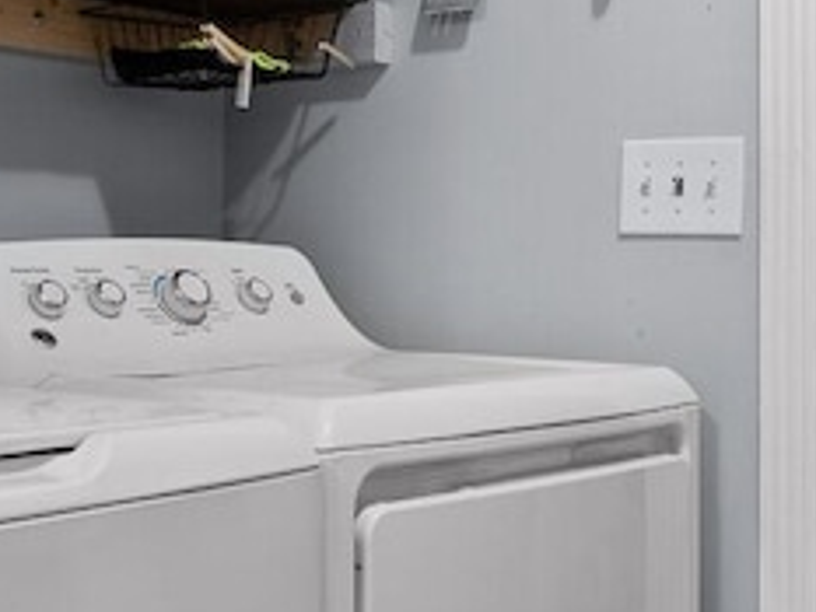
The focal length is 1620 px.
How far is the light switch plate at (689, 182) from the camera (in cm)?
205.1
